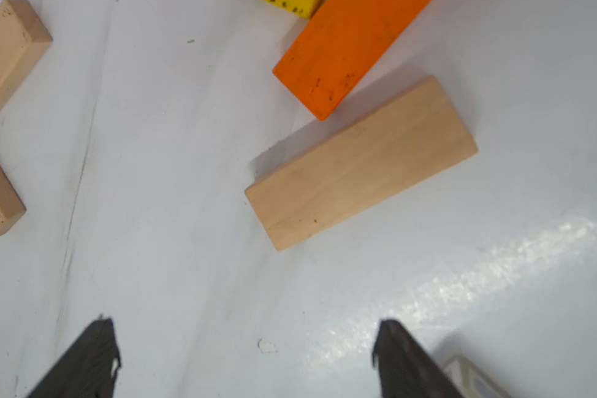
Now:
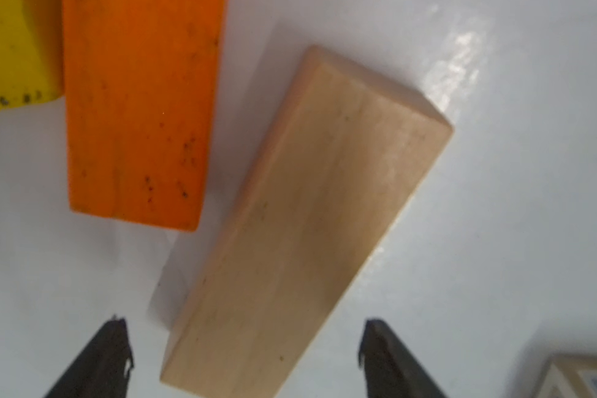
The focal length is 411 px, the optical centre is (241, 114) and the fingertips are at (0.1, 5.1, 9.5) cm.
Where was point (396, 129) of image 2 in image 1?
[451, 131]
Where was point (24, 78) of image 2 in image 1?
[300, 1]
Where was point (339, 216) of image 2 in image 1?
[397, 159]
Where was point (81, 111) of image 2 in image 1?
[312, 30]
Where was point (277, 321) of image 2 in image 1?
[327, 198]
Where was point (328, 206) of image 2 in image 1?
[394, 150]
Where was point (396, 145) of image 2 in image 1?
[446, 138]
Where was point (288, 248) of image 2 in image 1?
[361, 159]
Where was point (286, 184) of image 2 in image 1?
[382, 124]
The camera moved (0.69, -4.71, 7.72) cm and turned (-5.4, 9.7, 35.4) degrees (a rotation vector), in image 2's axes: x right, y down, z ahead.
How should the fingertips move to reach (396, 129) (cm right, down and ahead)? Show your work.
Match in image 1: (451, 131)
Lens distortion: small
With the camera's turn undone = (451, 131) rotated by (5.4, -9.7, -35.4) degrees = (337, -4)
Parallax in y = -4 - 129 = -133 px
Pixels from centre = -4 - 114 = -118 px
Depth = (focal length * move down - pixels from centre * move ahead) / parallax = (411 * (-4.71) - (-118) * 7.72) / (-133) = (-1935.81 - (-910.96)) / (-133) = -1024.85 / (-133) = 7.7 cm
Right of the camera = (x - centre x) * depth / focal length = (396 - 241) * 7.7 / 411 = 2.9 cm
Down from the camera = (y - centre y) * depth / focal length = (129 - 114) * 7.7 / 411 = 0.3 cm
Offset = (right, down, depth) - fingertips = (2.9, 0.3, 7.7) - (0.1, 5.1, 9.5) = (2.8, -4.8, -1.8) cm
Between the fingers? no
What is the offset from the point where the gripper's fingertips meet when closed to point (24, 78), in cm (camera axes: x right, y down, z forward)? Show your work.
Match in image 1: (300, 1)
Lens distortion: small, but non-square pixels can throw off triangulation
Depth: about 7.9 cm
Right of the camera = (x - centre x) * depth / focal length = (24 - 241) * 7.9 / 411 = -4.2 cm
Down from the camera = (y - centre y) * depth / focal length = (78 - 114) * 7.9 / 411 = -0.7 cm
Offset = (right, down, depth) - fingertips = (-4.2, -0.7, 7.9) - (0.1, 5.1, 9.5) = (-4.3, -5.8, -1.6) cm
Between the fingers? no
